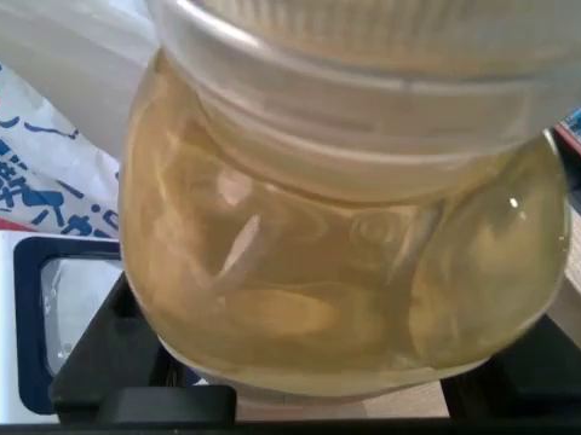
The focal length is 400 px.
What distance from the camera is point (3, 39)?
0.275 metres

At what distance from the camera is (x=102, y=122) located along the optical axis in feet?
1.094

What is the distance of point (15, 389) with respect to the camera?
0.446 ft

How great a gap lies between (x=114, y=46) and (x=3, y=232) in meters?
0.210

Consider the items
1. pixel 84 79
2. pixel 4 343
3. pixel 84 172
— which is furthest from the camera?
pixel 84 79

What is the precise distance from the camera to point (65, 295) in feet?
0.578

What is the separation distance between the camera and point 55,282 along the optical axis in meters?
0.176

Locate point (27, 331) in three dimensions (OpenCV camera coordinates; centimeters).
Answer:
(-10.8, 4.7, 15.2)

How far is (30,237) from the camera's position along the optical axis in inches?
7.06

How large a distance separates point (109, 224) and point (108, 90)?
154 mm

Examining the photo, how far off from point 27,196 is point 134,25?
17.9 cm

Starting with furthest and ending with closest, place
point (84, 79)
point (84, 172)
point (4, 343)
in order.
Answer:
point (84, 79), point (84, 172), point (4, 343)

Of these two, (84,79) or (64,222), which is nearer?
(64,222)

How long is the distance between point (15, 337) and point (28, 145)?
9.2cm

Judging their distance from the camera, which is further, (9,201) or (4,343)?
(9,201)

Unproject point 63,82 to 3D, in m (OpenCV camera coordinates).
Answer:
(-0.191, -0.114, 0.314)

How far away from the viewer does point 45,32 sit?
28.9 cm

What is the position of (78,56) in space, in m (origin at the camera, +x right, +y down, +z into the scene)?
(-0.176, -0.134, 0.309)

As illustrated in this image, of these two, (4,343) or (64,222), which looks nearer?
(4,343)

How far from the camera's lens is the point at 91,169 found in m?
0.193

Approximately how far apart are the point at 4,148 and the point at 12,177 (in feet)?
0.070

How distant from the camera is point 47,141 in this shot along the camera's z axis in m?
0.182
